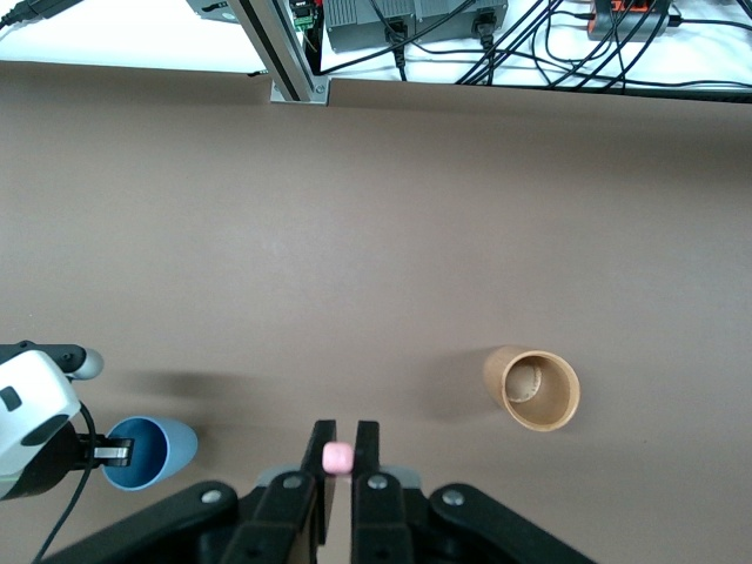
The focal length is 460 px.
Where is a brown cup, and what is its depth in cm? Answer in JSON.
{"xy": [534, 382], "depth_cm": 57.1}
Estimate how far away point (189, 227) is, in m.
0.64
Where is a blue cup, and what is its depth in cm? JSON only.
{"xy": [173, 447], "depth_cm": 55.2}
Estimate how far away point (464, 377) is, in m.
0.59
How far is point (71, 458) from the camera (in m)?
0.42
